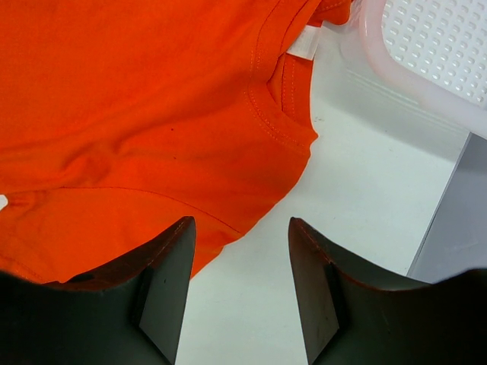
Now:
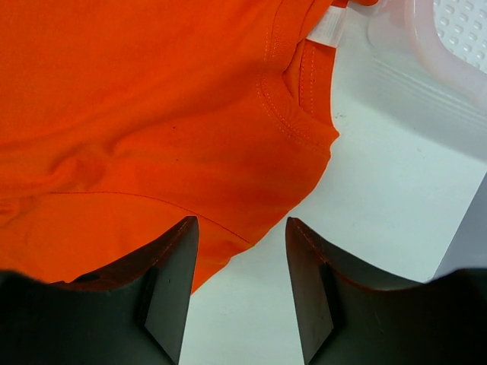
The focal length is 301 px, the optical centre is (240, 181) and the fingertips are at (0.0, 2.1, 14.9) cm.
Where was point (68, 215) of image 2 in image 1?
[77, 208]
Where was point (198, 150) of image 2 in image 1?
[193, 149]
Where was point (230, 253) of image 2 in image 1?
[223, 242]
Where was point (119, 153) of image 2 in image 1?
[124, 152]
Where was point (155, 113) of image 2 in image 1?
[156, 117]
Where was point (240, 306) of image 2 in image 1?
[233, 292]
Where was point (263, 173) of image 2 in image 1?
[251, 170]
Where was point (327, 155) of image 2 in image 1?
[307, 154]
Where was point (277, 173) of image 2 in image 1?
[263, 170]
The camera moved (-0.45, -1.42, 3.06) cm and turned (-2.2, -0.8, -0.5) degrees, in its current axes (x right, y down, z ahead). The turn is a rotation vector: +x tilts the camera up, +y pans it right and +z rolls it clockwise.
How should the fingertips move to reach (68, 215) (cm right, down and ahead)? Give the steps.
In image 1: (77, 208)
Lens distortion: small
Without the rotation = (77, 208) rotated by (2.2, 0.8, 0.5) degrees = (83, 195)
Shift in y = 195 - 215 = -20 px
Pixels from centre = 195 - 181 = 14 px
Depth = (focal length × move down - pixels from centre × move ahead) / shift = (301 × (-1.42) - 14 × 3.06) / (-20) = (-427.42 - 42.84) / (-20) = -470.26 / (-20) = 23.5 cm
Right of the camera ≈ -13.6 cm
Down from the camera ≈ 2.7 cm
From the fingertips = (right, down, depth) - fingertips = (-13.6, 2.7, 23.5) - (0.0, 2.1, 14.9) = (-13.6, 0.6, 8.6) cm
Would closing now pinch that exact spot? no
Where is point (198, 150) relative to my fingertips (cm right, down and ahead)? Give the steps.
In image 1: (193, 149)
Lens distortion: small
Without the rotation = (193, 149) rotated by (2.2, 0.8, 0.5) degrees = (197, 137)
Shift in y = 137 - 150 = -13 px
Pixels from centre = 137 - 181 = -44 px
Depth = (focal length × move down - pixels from centre × move ahead) / shift = (301 × (-1.42) - (-44) × 3.06) / (-13) = (-427.42 - (-134.64)) / (-13) = -292.78 / (-13) = 22.5 cm
Right of the camera = (x - centre x) × depth / focal length = (198 - 240) × 22.5 / 301 = -3.1 cm
Down from the camera = (y - centre y) × depth / focal length = (150 - 181) × 22.5 / 301 = -2.3 cm
From the fingertips = (right, down, depth) - fingertips = (-3.1, -2.3, 22.5) - (0.0, 2.1, 14.9) = (-3.1, -4.4, 7.6) cm
Would closing now pinch that exact spot? no
